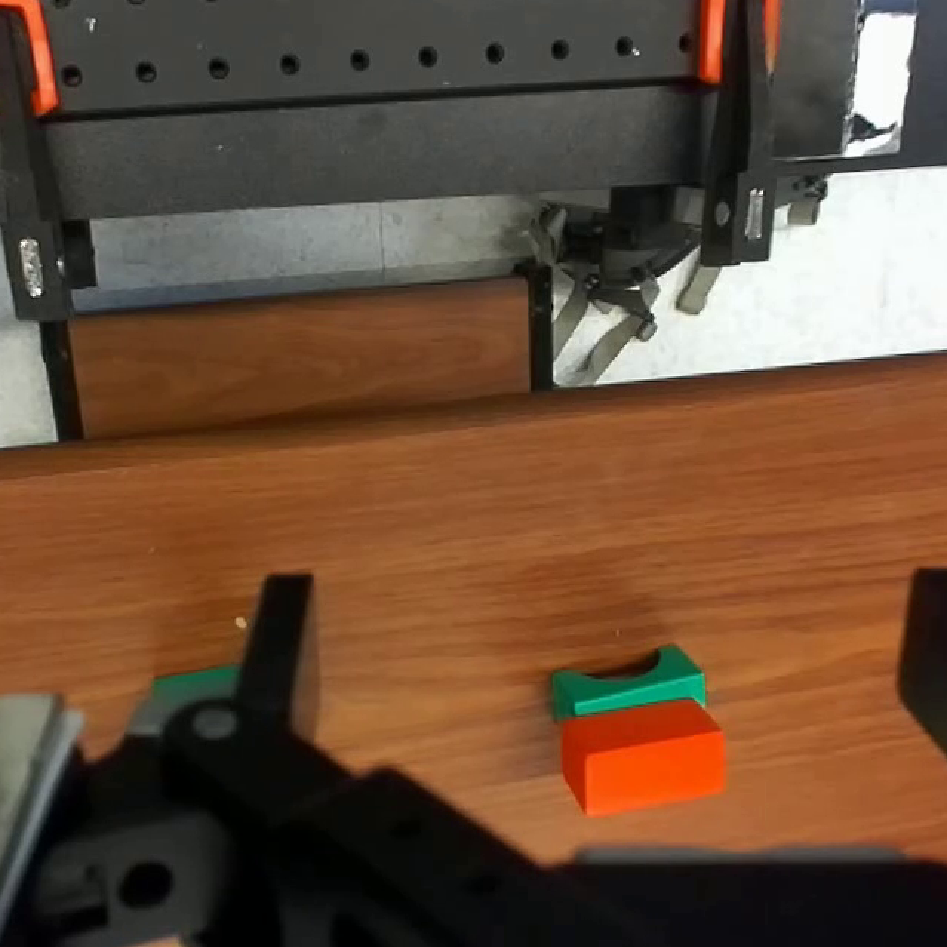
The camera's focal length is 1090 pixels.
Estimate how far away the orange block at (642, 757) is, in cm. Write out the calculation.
Actual span ≈ 6.7 cm
Edges: (564, 771), (723, 743)
Apparent span = √((723 − 564)² + (771 − 743)²) = 161 px
Depth = focal length × actual span / apparent span = 1090 × 6.7 / 161 = 45.4 cm
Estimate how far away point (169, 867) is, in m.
0.114
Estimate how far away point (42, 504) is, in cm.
41.4
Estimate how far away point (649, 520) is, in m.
0.481
